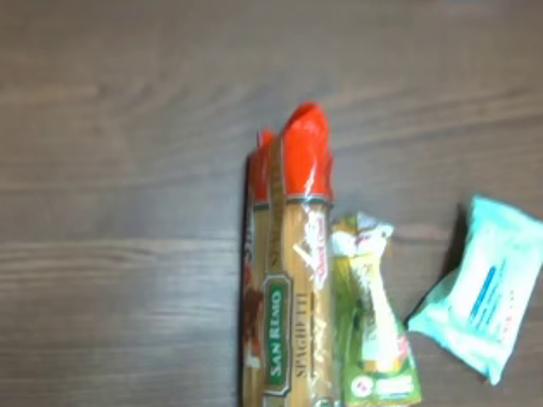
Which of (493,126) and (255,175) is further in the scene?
(493,126)

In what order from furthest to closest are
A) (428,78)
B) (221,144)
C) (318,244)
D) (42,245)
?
(428,78), (221,144), (42,245), (318,244)

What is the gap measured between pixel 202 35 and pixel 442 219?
0.823 feet

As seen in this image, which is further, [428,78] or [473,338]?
[428,78]

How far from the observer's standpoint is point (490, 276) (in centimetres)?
43.3

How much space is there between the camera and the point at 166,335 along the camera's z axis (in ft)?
1.34

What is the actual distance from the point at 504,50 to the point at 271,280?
1.034 feet

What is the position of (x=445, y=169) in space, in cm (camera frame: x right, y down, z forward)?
(14.8, -2.8, 48.0)

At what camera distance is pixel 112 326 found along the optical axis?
402mm

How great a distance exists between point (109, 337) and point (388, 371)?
0.653 feet

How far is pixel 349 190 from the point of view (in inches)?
18.09

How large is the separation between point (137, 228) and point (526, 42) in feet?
1.28

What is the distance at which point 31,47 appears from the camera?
1.424 feet

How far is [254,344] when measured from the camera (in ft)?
1.28

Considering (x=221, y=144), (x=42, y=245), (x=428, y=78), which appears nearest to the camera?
(x=42, y=245)

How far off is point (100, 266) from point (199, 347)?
9.4 cm

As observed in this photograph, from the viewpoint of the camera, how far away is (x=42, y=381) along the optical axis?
0.39 m

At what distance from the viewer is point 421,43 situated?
502mm

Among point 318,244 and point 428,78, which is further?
point 428,78

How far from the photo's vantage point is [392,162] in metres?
0.47

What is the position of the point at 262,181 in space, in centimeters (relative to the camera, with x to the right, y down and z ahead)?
(-0.7, -1.6, 40.9)

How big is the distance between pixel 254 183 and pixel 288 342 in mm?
121

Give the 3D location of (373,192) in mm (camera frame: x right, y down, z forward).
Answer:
(83, -9, 463)
